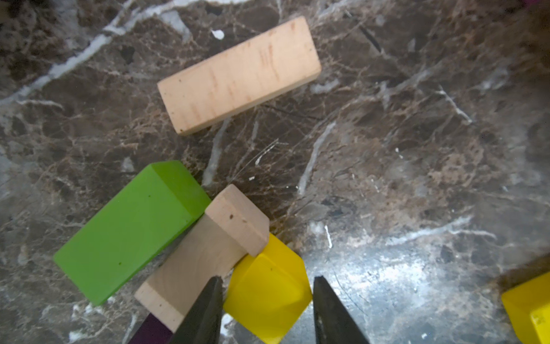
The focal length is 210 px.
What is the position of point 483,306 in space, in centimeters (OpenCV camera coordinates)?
(12.0, 7.2, 12.7)

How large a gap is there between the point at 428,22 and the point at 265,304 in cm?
15.2

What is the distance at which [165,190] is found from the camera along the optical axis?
8.6cm

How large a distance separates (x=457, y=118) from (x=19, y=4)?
23.8cm

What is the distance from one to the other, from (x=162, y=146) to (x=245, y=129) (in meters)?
0.05

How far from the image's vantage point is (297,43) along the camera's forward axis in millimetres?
96

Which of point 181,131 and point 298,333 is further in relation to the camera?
point 298,333

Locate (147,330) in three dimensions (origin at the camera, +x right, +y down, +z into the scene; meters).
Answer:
(-0.067, 0.077, 0.109)

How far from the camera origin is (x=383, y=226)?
0.12 metres

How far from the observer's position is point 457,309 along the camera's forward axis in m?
0.13

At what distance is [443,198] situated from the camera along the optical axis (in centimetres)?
12.0

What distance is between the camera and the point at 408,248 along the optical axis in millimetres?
123

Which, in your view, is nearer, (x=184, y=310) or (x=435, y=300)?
(x=184, y=310)

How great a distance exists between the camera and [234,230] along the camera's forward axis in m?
0.09

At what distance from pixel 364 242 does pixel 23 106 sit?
0.20 m

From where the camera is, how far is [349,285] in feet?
0.41

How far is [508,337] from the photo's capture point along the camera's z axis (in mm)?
129

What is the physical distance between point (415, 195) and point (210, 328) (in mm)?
117

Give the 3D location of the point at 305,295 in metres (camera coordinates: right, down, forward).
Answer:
(0.013, 0.050, 0.093)

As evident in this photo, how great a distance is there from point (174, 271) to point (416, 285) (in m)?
0.13
